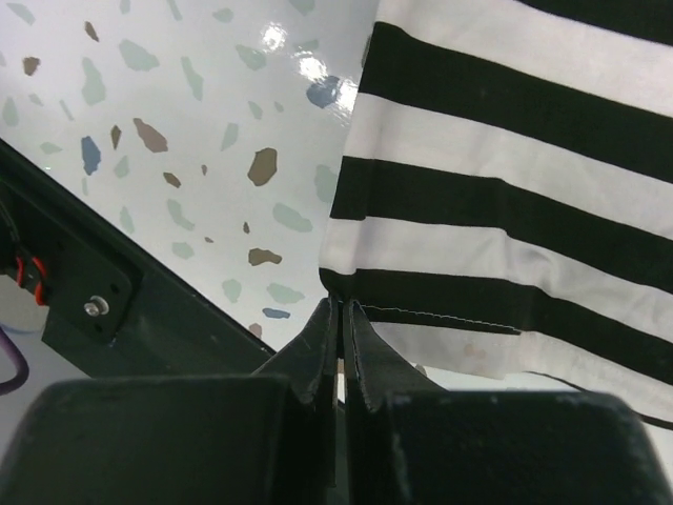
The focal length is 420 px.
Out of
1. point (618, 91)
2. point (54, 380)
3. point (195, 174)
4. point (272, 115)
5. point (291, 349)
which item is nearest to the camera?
point (291, 349)

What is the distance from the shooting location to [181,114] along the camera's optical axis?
0.193 metres

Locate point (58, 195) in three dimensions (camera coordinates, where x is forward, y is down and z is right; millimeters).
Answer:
(236, -37, -165)

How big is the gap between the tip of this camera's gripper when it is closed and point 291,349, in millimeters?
55

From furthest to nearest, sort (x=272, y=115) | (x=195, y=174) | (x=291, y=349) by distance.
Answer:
(x=195, y=174) > (x=272, y=115) > (x=291, y=349)

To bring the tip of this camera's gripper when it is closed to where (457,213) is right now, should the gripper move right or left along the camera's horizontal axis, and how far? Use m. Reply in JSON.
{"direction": "right", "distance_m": 0.048}

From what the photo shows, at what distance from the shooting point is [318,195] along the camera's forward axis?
0.189m

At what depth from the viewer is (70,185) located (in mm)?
233

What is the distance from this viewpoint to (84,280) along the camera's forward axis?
0.248 meters

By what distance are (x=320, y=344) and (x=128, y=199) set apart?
17.7cm

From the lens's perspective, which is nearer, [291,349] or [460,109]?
[291,349]

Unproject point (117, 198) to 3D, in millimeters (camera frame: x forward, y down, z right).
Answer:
(226, -33, -126)

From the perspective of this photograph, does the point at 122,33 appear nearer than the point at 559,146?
No

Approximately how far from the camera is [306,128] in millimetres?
178

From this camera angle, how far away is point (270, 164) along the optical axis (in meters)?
0.190

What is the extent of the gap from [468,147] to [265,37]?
93 mm

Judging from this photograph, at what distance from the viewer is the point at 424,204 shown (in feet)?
0.568

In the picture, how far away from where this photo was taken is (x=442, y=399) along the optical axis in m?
0.033

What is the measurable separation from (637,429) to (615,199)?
0.152 m

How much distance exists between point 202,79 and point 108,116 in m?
0.060

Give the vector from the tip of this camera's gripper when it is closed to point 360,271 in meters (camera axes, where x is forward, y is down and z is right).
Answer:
(0.036, -0.012, 0.008)

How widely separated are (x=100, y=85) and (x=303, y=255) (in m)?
0.128

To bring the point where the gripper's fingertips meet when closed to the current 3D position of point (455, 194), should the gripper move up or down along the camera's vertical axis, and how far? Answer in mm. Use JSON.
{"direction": "up", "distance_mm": 44}

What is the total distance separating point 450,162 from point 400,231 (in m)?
0.035

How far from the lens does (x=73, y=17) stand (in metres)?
0.187

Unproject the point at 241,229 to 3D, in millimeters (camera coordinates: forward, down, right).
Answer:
(211, -15, -53)

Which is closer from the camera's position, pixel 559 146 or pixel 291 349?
pixel 291 349
